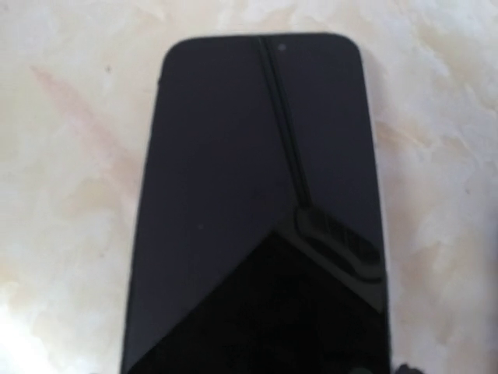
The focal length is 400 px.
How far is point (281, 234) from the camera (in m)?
0.124
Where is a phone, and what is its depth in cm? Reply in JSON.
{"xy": [258, 237], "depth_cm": 12.4}
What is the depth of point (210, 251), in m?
0.124
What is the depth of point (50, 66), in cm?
13.9
